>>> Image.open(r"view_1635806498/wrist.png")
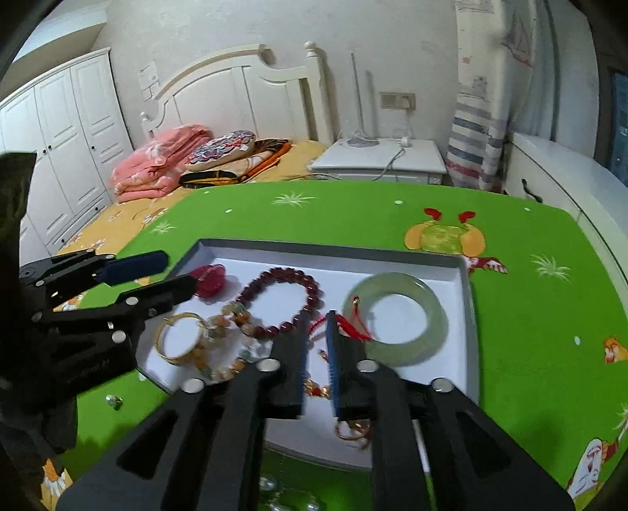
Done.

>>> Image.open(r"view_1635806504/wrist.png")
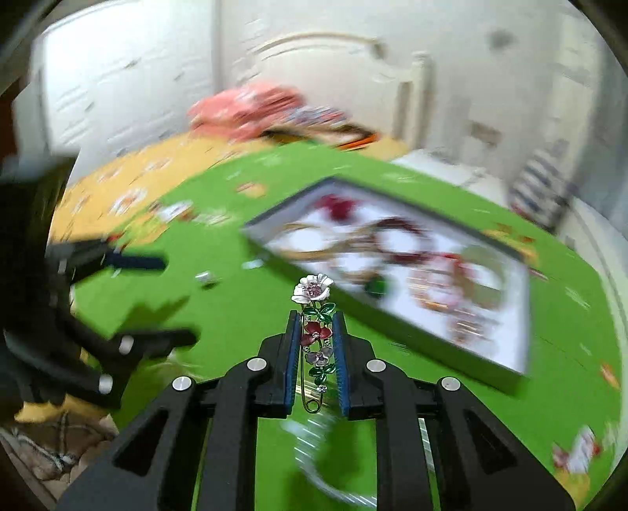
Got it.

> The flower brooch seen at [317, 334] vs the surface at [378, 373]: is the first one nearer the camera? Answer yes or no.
no
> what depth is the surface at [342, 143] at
102.6 centimeters
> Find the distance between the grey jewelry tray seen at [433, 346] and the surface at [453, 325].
4.6 centimeters
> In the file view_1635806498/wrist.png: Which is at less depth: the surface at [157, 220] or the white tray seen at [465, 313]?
the white tray seen at [465, 313]
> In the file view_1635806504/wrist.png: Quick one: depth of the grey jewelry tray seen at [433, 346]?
15.6 centimeters
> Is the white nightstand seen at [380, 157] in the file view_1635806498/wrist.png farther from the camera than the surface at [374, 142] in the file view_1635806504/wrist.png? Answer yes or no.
no
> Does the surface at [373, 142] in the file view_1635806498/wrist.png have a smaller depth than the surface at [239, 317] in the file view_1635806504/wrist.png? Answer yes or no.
no
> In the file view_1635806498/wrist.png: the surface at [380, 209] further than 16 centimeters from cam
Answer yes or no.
yes
